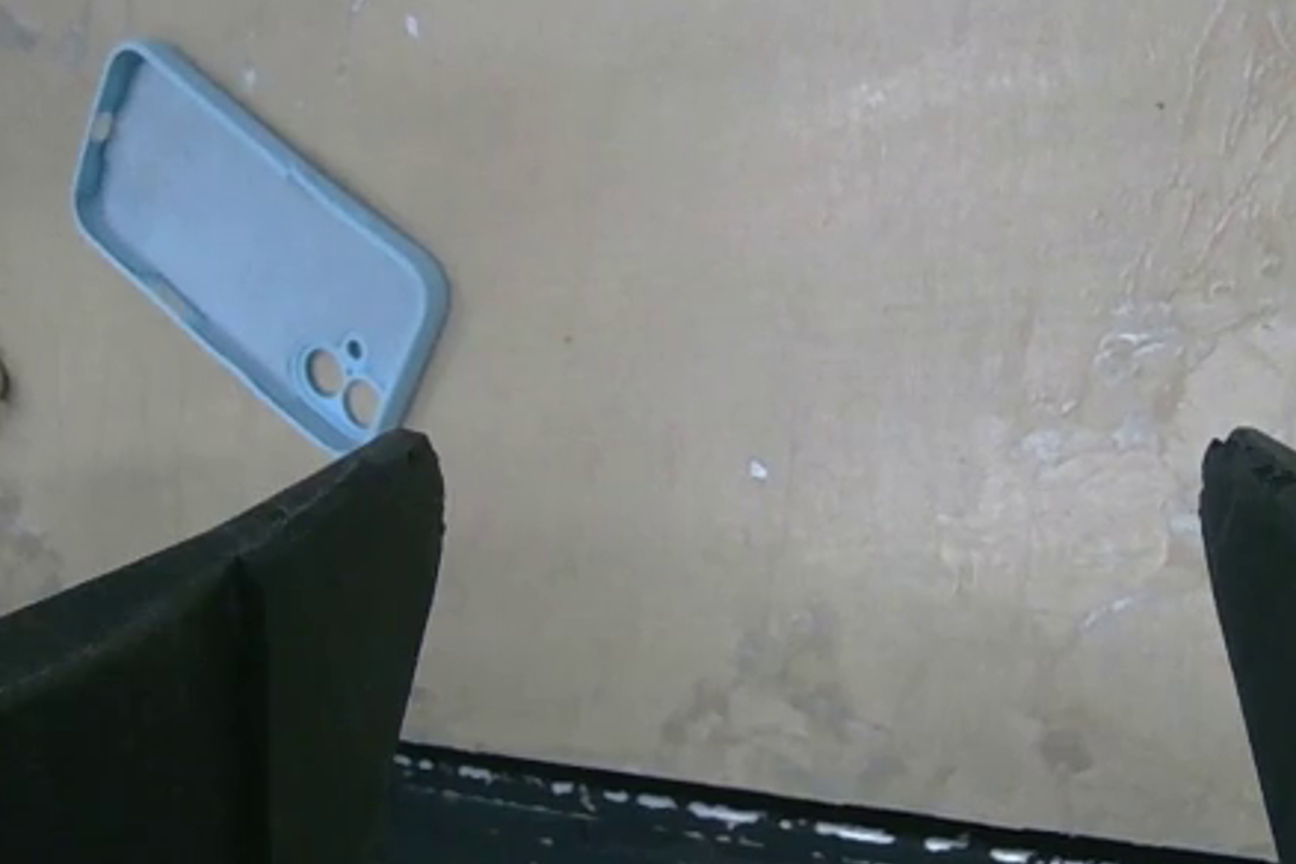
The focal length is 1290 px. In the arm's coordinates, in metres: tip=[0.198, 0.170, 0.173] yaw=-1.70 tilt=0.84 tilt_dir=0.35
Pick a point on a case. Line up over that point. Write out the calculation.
Case: pixel (258, 244)
Spot straight below the gripper: (1161, 282)
Error right in the picture ≈ -0.291 m
Error up in the picture ≈ -0.006 m, ignoring height (the point only appears above the landing spot because of the viewpoint)
Picture right, in the arm's axes = (cos(yaw), sin(yaw)) = (cos(-1.70), sin(-1.70)) = (-0.129, -0.992)
Picture up, in the arm's axes = (-sin(yaw), cos(yaw)) = (0.992, -0.129)
Move = error right × picture right + error up × picture up = -0.291 × (-0.129, -0.992) + (-0.006) × (0.992, -0.129) = (0.032, 0.289) m
Target = tip + move = (0.198, 0.170) + (0.032, 0.289) = (0.230, 0.459) m
Distance to move = √(0.032² + 0.289²) = 0.291 m
Lined up before moving (within 0.02 m)? 0.291 ≥ 0.02, so no
